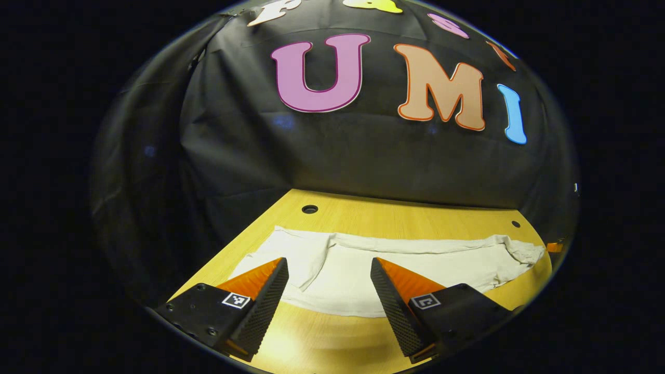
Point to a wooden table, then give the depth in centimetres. (395, 218), 48.4cm
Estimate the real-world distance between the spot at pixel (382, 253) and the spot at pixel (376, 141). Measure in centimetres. 34.6
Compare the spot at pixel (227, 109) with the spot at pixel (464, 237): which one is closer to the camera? spot at pixel (464, 237)
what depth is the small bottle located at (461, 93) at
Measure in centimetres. Not found.
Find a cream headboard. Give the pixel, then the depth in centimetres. No cream headboard visible.
